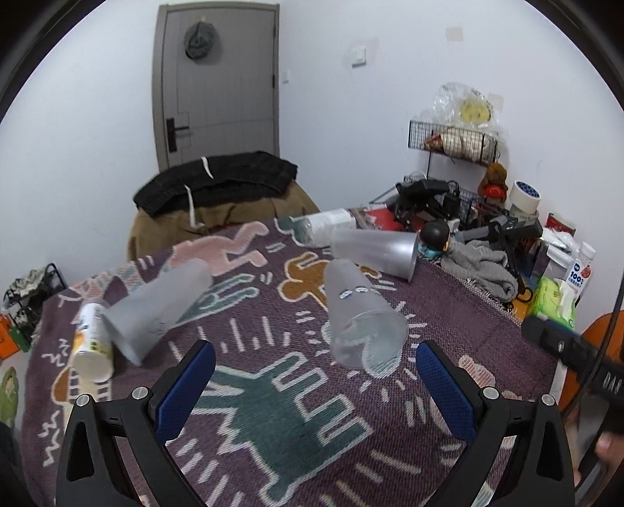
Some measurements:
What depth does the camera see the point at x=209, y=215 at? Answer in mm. roughly 626 millimeters
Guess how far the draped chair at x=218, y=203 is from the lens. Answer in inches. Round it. roughly 25 inches
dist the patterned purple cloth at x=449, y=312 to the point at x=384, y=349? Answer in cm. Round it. roughly 15 centimeters
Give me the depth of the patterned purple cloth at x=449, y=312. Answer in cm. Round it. roughly 32 centimeters
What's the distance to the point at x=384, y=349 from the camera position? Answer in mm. roughly 246 millimeters
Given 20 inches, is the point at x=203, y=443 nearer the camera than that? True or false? true
